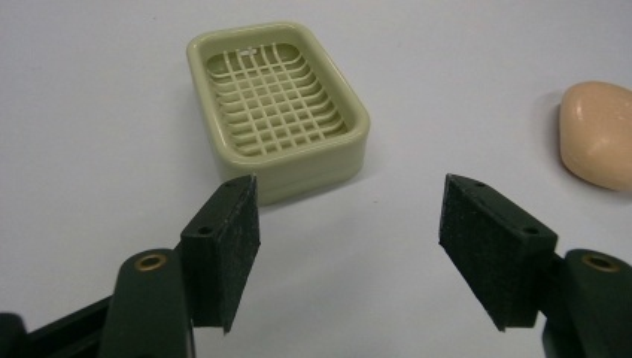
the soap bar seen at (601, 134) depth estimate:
19.4 cm
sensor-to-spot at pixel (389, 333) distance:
14.3 cm
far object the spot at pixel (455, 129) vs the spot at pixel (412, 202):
The spot at pixel (455, 129)
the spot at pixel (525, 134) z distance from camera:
22.3 cm
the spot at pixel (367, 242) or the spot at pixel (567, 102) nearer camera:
The spot at pixel (367, 242)
